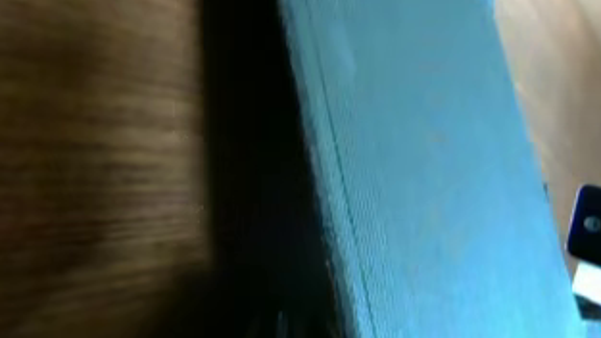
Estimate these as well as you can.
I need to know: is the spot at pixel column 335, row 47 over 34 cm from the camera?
no
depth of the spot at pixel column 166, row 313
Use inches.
approx. 5.5 in
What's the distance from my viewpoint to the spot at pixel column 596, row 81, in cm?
approx. 66.4 cm
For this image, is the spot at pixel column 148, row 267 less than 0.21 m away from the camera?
yes
